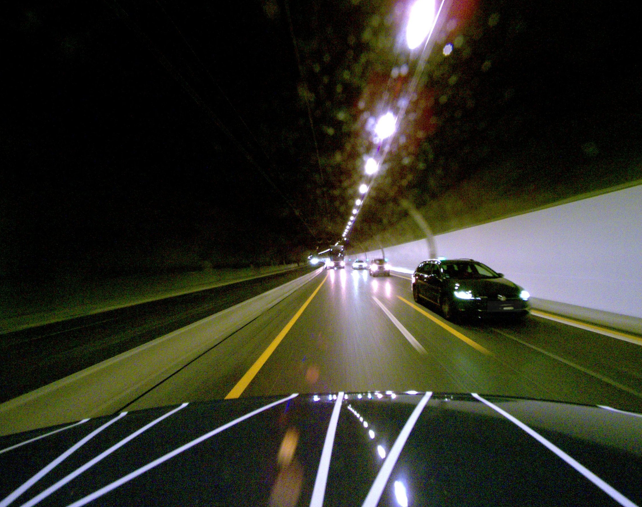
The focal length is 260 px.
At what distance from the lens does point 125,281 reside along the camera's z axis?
12.5 m

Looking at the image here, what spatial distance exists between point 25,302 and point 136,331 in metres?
4.75

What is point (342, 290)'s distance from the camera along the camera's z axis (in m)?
13.8

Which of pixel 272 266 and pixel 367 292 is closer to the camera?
pixel 367 292

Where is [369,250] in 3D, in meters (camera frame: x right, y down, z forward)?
(10.36, -0.53, 53.24)

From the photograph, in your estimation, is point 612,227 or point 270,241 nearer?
point 612,227

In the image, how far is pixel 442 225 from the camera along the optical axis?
52.4ft

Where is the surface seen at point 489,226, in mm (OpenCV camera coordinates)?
(7629, -1204, 11149)

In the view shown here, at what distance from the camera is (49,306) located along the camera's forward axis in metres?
9.28

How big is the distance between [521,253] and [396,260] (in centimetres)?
2193

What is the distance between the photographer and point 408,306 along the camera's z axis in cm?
854

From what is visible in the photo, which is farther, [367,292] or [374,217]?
[374,217]

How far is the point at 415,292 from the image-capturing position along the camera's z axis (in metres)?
8.39

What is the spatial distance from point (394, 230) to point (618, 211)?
21.3 m

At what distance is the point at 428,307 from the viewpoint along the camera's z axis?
7252 mm

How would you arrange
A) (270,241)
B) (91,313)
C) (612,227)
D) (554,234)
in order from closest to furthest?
(612,227), (554,234), (91,313), (270,241)

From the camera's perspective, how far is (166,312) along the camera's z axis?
31.2 ft

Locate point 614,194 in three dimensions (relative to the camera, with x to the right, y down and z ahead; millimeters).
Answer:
(7103, -1423, 5745)

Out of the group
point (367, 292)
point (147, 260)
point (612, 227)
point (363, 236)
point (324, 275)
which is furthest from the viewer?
point (363, 236)

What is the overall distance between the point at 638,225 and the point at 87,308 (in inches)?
660

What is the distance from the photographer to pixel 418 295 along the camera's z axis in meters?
8.09

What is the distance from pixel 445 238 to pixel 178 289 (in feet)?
54.5

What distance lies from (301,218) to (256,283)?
17.2m
